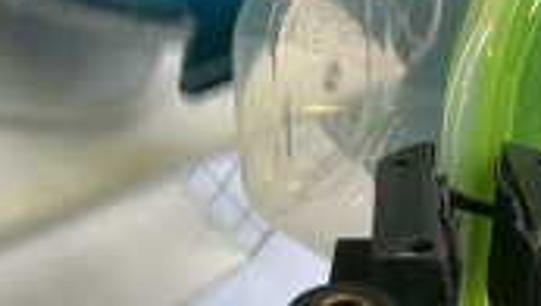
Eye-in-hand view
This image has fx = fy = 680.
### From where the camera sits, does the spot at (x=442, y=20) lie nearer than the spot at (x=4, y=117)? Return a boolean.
True

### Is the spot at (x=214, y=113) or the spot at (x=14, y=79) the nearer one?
spot at (x=14, y=79)

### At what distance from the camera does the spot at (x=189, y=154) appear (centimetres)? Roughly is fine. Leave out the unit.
53

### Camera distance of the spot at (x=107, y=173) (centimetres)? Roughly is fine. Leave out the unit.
47

